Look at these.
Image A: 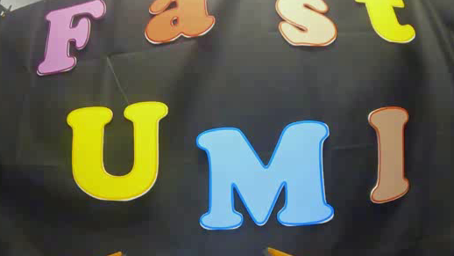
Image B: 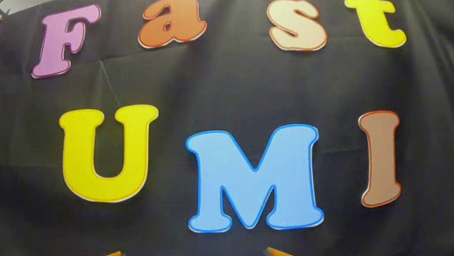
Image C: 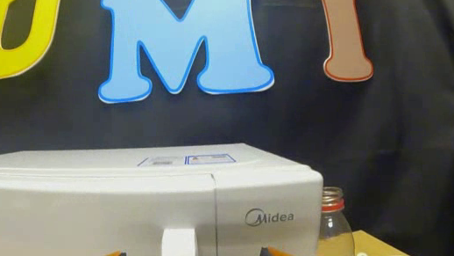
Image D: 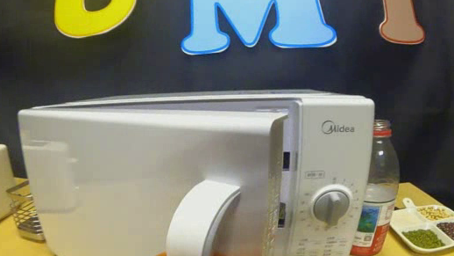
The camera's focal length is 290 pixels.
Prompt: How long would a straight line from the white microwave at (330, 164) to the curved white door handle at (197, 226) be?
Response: 18.9 centimetres

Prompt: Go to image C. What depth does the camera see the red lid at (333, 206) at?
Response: 22.9 centimetres

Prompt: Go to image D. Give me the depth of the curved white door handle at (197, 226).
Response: 10.8 centimetres

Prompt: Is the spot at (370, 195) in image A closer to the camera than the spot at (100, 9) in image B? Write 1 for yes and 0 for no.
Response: 1

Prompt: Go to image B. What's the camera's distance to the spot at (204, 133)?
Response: 73.0 centimetres

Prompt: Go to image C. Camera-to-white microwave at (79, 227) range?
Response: 15.8 centimetres

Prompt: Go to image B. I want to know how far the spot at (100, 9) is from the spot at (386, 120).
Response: 103.0 centimetres

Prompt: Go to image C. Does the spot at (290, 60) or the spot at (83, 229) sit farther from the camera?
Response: the spot at (290, 60)

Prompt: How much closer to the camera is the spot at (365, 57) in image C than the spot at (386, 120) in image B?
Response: 14.0 centimetres

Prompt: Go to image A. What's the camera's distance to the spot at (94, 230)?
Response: 68.6 centimetres

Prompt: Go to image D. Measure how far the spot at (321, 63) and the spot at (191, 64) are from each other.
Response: 28.6 centimetres

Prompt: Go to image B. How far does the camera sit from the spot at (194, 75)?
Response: 78.3 centimetres

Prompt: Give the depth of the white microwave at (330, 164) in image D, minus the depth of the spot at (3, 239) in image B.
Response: -38.1 centimetres

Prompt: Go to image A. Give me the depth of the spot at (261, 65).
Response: 76.5 centimetres

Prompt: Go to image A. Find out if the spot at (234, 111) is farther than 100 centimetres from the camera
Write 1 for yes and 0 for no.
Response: 0

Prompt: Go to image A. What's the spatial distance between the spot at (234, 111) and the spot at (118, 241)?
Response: 50.6 centimetres

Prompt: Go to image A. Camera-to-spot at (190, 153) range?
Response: 72.0 centimetres

